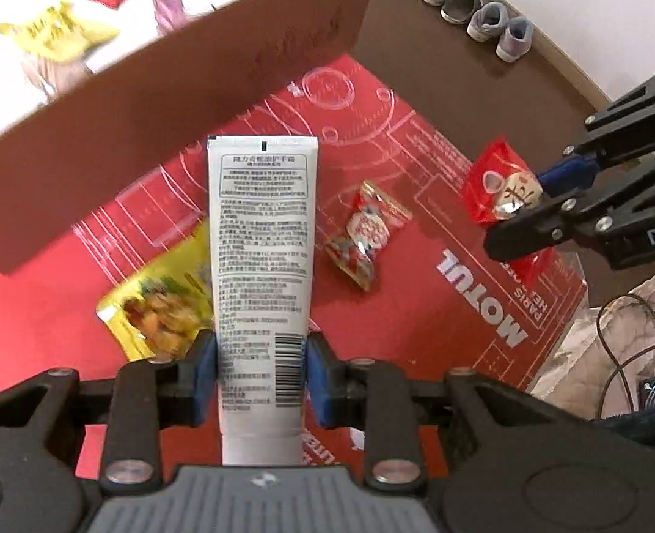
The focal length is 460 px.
The range from the camera to the pink clip seen at <168, 9> is 31 cm.
Between the small red candy packet seen at <367, 226> and the red mat seen at <395, 134>, the one that comes first in depth is the small red candy packet.
Of the white tube seen at <263, 245> and the yellow nut pouch seen at <162, 306>, the one with the larger depth is the yellow nut pouch.
The 3D distance between the yellow nut pouch seen at <162, 306> and the pink clip seen at <168, 9> comes to 24 cm.
In camera coordinates, point <498, 14> has a depth of 138 cm.
From the viewpoint of this photo, point <249, 58> is 27 cm away.
A string stretched from the red mat seen at <395, 134> to the white tube seen at <263, 245> would measure 23 cm.
The straight-line distance between point <376, 283> and the small red candy packet seen at <367, 226> is 4 cm.
